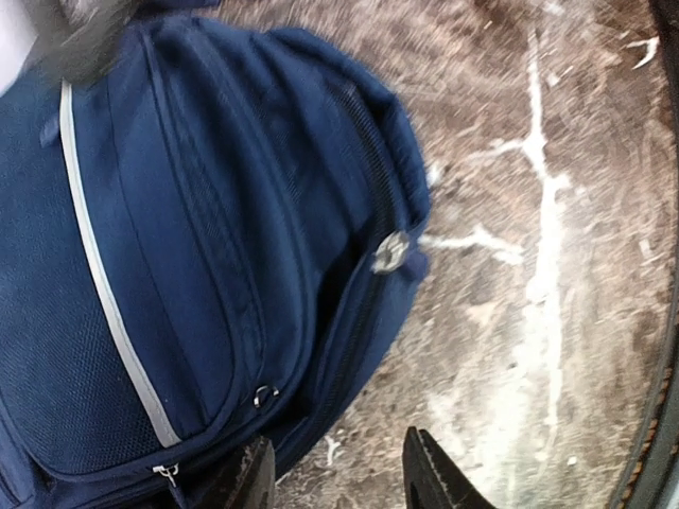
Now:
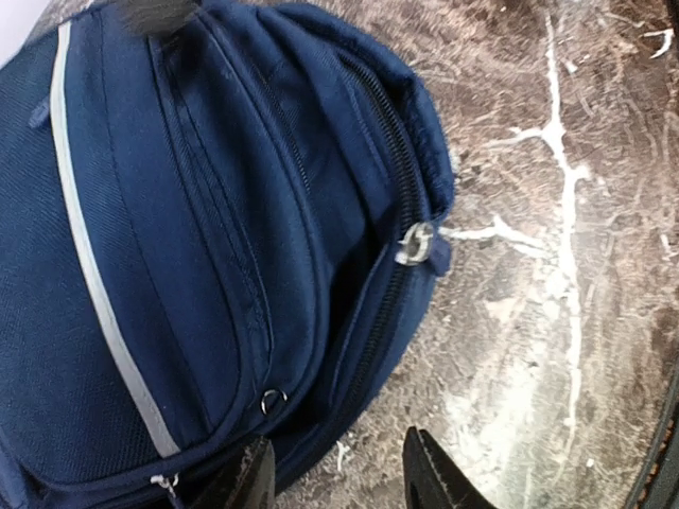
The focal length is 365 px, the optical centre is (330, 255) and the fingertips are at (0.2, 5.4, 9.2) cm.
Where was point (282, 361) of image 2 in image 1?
[274, 360]
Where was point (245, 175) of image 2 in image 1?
[239, 190]
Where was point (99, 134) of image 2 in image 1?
[108, 147]
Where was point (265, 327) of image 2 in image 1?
[258, 329]
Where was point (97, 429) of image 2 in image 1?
[103, 423]
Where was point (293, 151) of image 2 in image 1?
[283, 168]
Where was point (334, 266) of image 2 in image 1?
[321, 274]
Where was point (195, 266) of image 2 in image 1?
[194, 274]
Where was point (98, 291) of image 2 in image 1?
[106, 294]
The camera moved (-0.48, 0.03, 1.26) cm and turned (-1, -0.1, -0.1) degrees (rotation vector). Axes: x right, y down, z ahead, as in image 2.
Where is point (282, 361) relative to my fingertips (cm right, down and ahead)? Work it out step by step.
Match in image 1: (274, 360)
Lens distortion: small
With the camera's turn undone = (274, 360) rotated by (1, 0.1, 0.1) degrees = (275, 353)
Parallax in y = 353 - 361 = -8 px, too small to triangulate
Depth by eye ~ 11.5 cm
Right of the camera ~ -1.5 cm
Down from the camera ~ 3.5 cm
Offset = (right, down, depth) - fingertips = (-1.5, 3.5, 11.5) - (0.2, 5.4, 9.2) = (-1.7, -1.9, 2.3) cm
Between the fingers? no
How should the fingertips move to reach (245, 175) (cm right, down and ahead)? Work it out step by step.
Match in image 1: (239, 190)
Lens distortion: small
With the camera's turn undone = (239, 190) rotated by (1, 0.1, 0.1) degrees = (239, 183)
Parallax in y = 183 - 175 = 8 px, too small to triangulate
Depth by eye ~ 12.1 cm
Right of the camera ~ -2.9 cm
Down from the camera ~ -2.8 cm
Offset = (right, down, depth) - fingertips = (-2.9, -2.8, 12.1) - (0.2, 5.4, 9.2) = (-3.1, -8.2, 2.9) cm
Between the fingers? no
